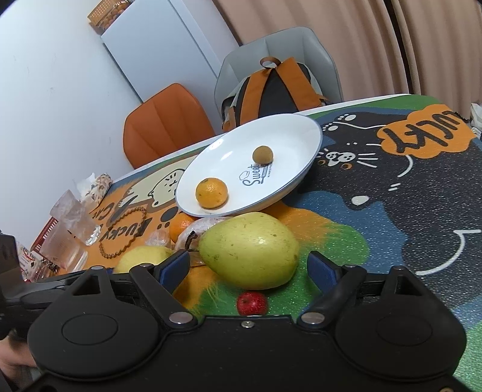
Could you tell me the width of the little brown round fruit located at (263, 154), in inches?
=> 1.1
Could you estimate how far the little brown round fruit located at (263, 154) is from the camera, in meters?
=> 0.295
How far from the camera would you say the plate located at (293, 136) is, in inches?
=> 11.7
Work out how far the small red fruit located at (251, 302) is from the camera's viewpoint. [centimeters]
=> 15.5
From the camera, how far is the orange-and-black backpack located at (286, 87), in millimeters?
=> 595
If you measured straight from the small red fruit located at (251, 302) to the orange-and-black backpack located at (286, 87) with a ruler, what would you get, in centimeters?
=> 60.5
